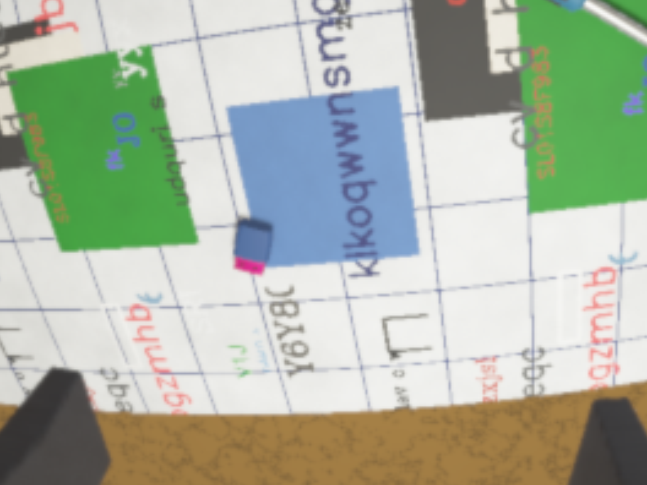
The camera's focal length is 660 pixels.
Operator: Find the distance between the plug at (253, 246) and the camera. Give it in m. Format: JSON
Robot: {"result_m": 0.398}
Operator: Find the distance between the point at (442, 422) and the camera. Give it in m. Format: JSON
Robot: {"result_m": 1.635}
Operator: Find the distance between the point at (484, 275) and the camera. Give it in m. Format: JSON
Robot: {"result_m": 0.400}
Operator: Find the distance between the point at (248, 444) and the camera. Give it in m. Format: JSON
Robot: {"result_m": 1.767}
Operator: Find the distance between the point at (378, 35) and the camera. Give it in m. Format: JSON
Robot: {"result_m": 0.337}
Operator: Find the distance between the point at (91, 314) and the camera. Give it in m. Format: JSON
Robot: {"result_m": 0.461}
